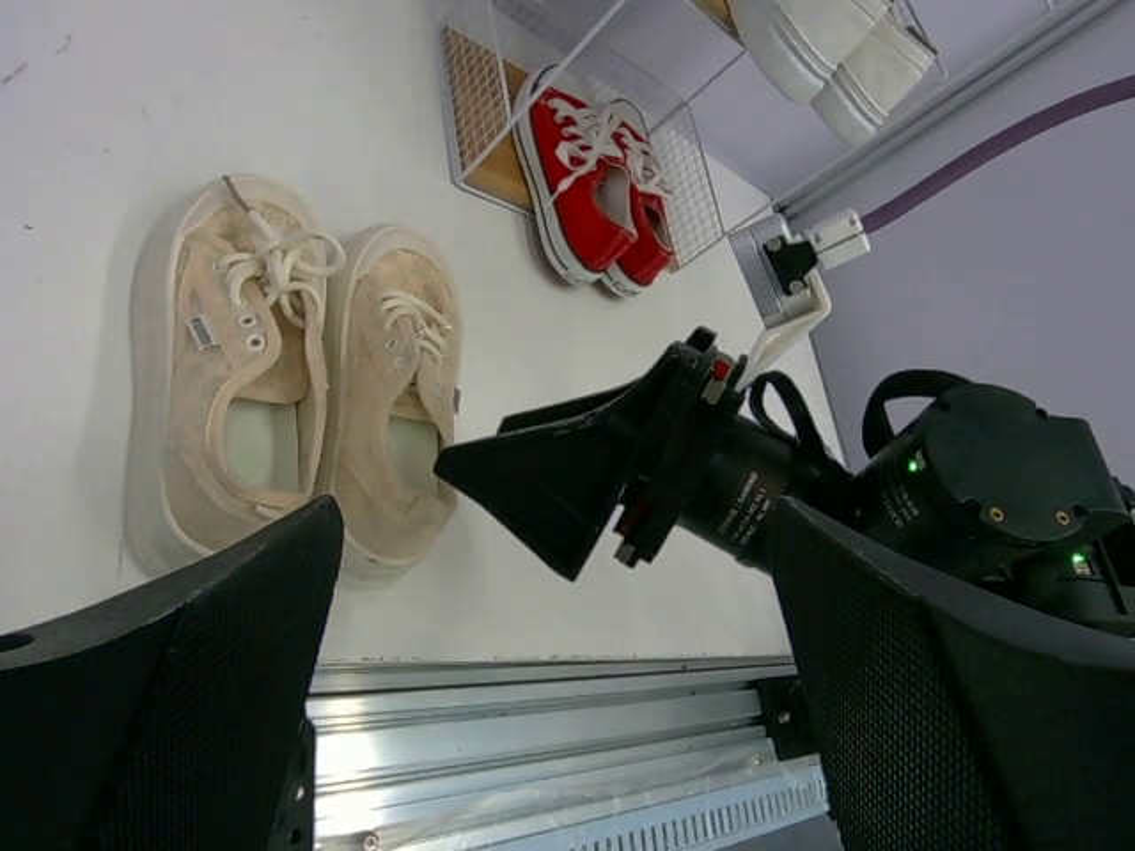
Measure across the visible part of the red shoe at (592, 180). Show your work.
Actual span ~ 9.1 cm
Edge pixels: (533, 194), (628, 172)
Span in pixels = sqrt((628 - 533)**2 + (194 - 172)**2) = 98 px
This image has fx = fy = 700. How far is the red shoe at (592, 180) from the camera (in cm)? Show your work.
Distance = focal length * actual span / span in pixels = 700 * 9.1 / 98 = 65.0 cm
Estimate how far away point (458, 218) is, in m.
0.596
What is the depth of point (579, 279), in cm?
63.2
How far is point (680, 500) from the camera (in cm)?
27.8
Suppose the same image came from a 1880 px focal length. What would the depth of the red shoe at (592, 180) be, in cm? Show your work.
Distance = focal length * actual span / span in pixels = 1880 * 9.1 / 98 = 174.6 cm
